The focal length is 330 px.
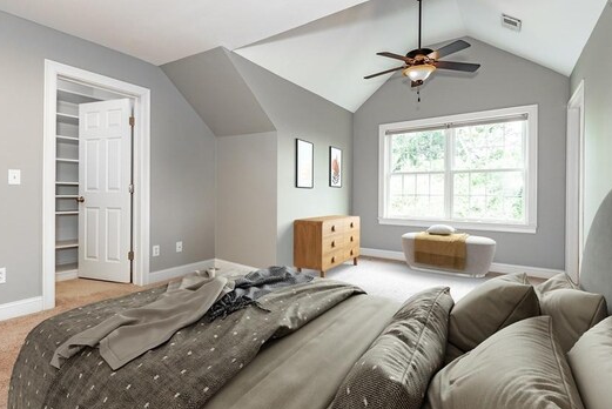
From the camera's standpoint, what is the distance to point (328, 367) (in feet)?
3.32

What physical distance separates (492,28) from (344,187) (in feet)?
9.67

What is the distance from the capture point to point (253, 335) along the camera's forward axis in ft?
3.62

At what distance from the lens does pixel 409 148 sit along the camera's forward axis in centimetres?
549

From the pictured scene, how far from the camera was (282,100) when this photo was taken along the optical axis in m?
4.22

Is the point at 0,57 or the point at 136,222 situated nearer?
the point at 0,57

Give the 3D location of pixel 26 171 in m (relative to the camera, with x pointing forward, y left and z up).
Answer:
(2.74, 2.46, 0.29)

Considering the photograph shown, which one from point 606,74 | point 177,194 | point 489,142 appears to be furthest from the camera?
point 489,142

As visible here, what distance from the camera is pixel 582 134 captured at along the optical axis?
11.1ft

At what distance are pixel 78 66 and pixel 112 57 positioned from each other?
382 mm

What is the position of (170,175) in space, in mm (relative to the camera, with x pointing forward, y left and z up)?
(3972, 1690, 358)

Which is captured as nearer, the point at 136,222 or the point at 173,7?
the point at 173,7

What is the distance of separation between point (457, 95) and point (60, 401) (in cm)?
551

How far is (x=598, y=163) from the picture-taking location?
2.72 metres

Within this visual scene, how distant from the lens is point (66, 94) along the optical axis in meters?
4.01

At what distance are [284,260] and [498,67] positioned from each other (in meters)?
4.00

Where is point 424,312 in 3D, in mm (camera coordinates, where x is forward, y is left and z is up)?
(1152, -407, -372)

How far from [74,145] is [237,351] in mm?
4474

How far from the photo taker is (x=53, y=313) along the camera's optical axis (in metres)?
2.82

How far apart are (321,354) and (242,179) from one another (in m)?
3.53

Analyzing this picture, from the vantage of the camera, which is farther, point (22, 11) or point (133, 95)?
point (133, 95)

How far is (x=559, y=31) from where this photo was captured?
3.29 metres

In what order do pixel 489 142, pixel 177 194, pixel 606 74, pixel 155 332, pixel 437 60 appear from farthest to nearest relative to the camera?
1. pixel 489 142
2. pixel 177 194
3. pixel 437 60
4. pixel 606 74
5. pixel 155 332
